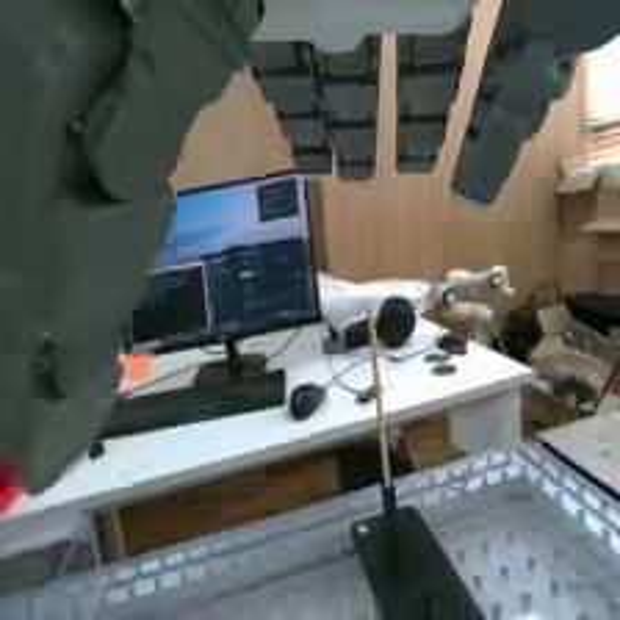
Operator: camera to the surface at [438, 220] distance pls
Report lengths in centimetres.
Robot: about 275.9 centimetres
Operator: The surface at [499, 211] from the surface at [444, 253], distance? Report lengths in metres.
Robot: about 0.529 metres
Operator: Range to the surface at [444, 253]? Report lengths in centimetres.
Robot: about 280.3 centimetres
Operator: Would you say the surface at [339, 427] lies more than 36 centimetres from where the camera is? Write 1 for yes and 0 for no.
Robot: 1
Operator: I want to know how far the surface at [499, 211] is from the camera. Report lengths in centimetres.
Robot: about 289.0 centimetres
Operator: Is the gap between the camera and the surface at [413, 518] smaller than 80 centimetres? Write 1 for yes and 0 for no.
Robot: 1
